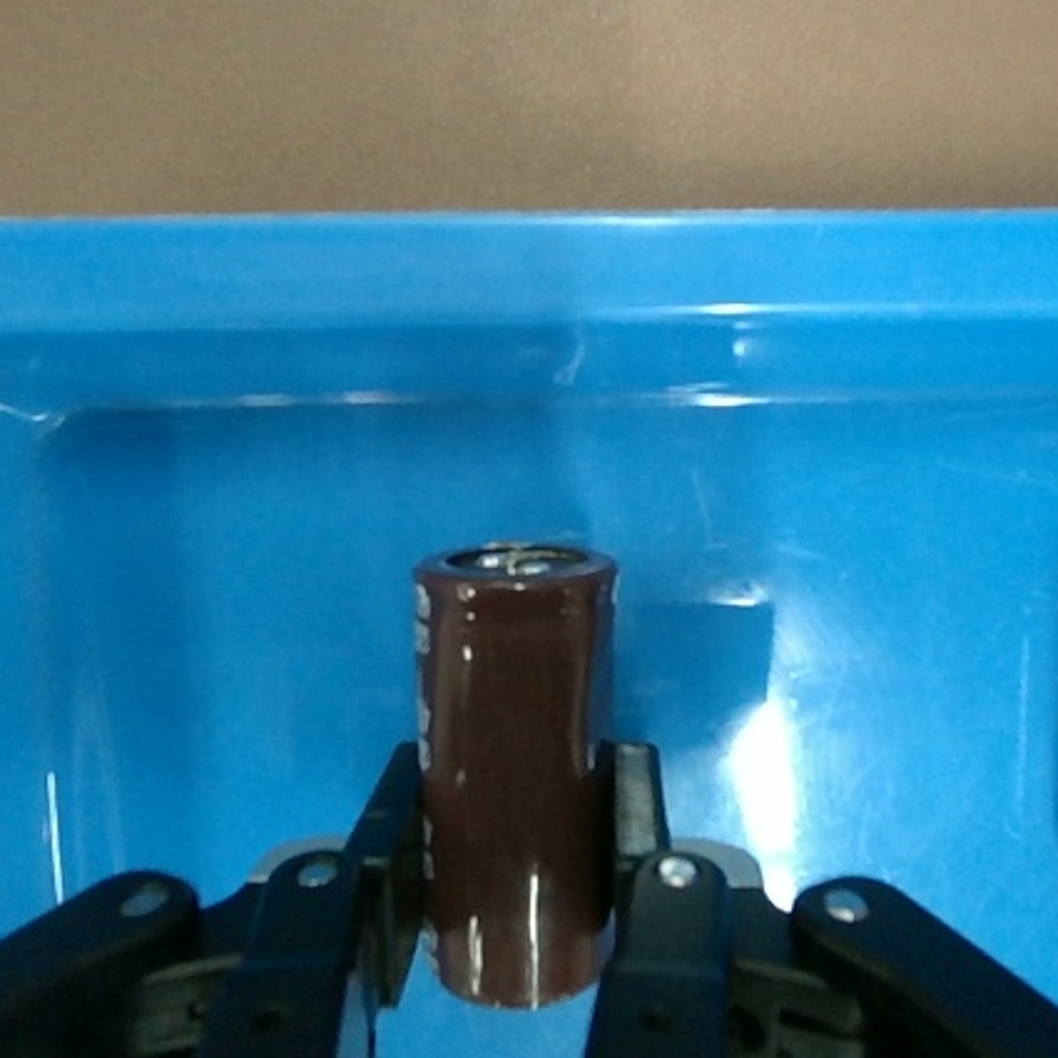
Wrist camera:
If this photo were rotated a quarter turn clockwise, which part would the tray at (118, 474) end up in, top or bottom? top
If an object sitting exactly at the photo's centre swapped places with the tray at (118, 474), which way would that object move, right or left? left
